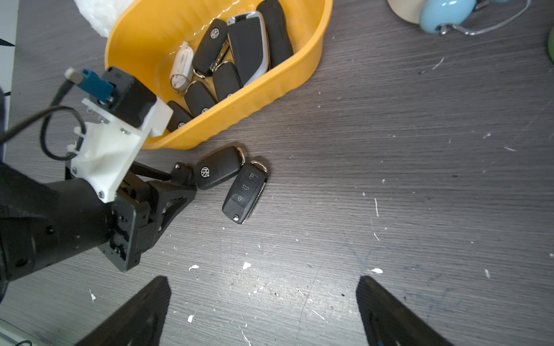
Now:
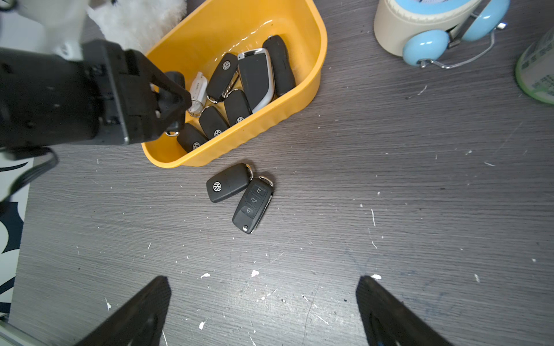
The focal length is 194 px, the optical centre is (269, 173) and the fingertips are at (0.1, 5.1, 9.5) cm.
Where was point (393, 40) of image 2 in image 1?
[407, 3]
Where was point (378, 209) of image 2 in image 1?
[382, 198]
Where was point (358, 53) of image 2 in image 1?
[366, 20]
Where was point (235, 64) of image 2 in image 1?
[225, 32]
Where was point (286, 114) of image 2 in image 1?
[283, 90]
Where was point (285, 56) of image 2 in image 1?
[282, 22]
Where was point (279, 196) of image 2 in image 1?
[274, 183]
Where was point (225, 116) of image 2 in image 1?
[213, 93]
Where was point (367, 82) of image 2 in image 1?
[375, 53]
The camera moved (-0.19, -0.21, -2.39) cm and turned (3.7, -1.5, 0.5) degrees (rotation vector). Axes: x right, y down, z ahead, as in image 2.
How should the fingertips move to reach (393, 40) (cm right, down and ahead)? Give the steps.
Same point in image 1: (407, 3)
Lens distortion: small
Without the rotation = (407, 3) rotated by (-3.7, 1.5, -0.5) degrees = (406, 20)
Shift in y = 20 − 40 = -20 px
Pixels from centre = 20 − 173 = -153 px
Depth = (focal length × move down − pixels from centre × move ahead) ÷ shift = (194 × (-0.21) − (-153) × (-2.39)) ÷ (-20) = (-40.74 − 365.67) ÷ (-20) = -406.41 ÷ (-20) = 20.3 cm
Right of the camera ≈ 13.0 cm
Down from the camera ≈ -13.0 cm
From the fingertips = (right, down, depth) − fingertips = (13.0, -13.0, 20.3) − (0.1, 5.1, 9.5) = (12.9, -18.1, 10.8) cm
Between the fingers? no
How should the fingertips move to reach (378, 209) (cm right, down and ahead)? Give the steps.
Same point in image 1: (382, 198)
Lens distortion: small
Without the rotation = (382, 198) rotated by (-3.7, 1.5, -0.5) degrees = (390, 210)
Shift in x = 390 − 378 = 12 px
Pixels from centre = 390 − 269 = 121 px
Depth = (focal length × move right − pixels from centre × move ahead) ÷ shift = (194 × (-0.19) − 121 × (-2.39)) ÷ 12 = (-36.86 − (-289.19)) ÷ 12 = 252.33 ÷ 12 = 21.0 cm
Right of the camera ≈ 11.8 cm
Down from the camera ≈ 3.6 cm
From the fingertips = (right, down, depth) − fingertips = (11.8, 3.6, 21.0) − (0.1, 5.1, 9.5) = (11.7, -1.5, 11.5) cm
Between the fingers? no
